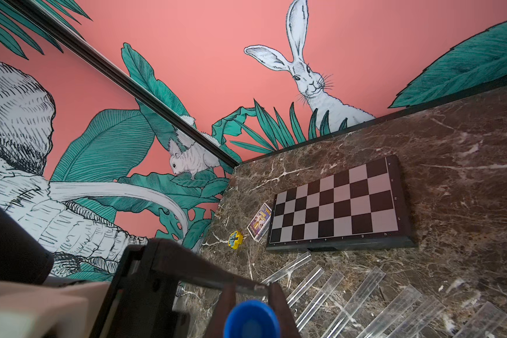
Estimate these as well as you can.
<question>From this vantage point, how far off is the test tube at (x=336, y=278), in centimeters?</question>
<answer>Around 33.7 centimeters.</answer>
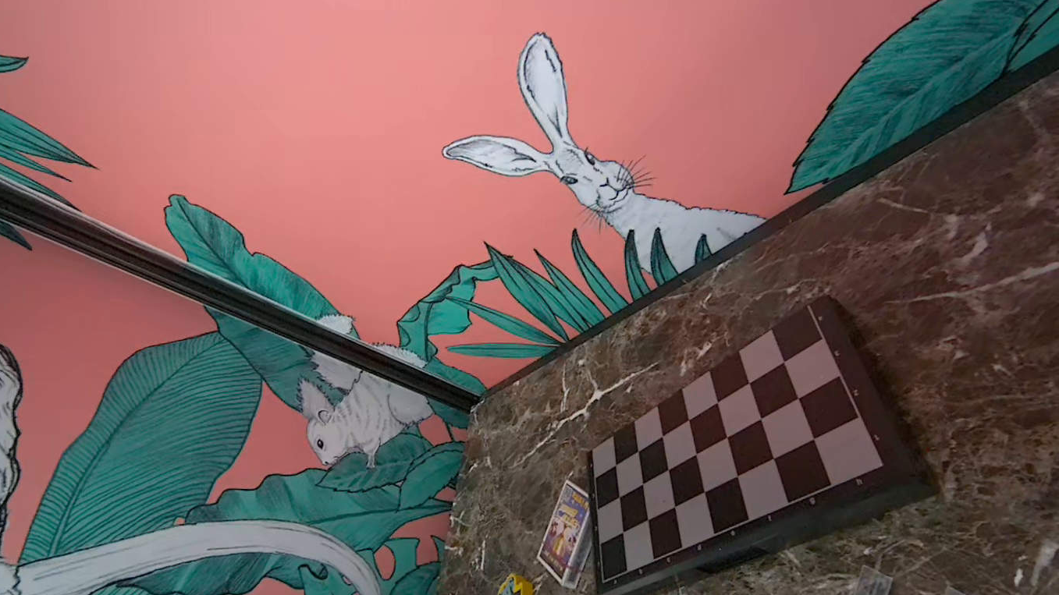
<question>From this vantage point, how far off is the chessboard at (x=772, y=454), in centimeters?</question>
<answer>Around 38.5 centimeters.</answer>
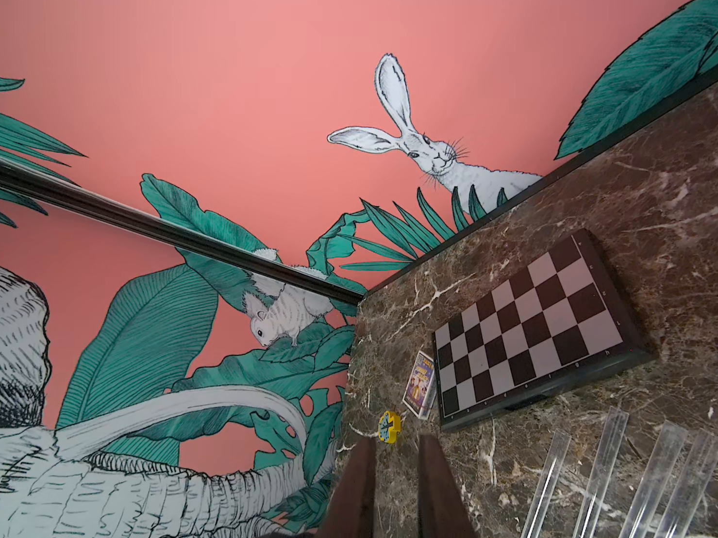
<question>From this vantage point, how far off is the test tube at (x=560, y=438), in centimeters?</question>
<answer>Around 34.8 centimeters.</answer>
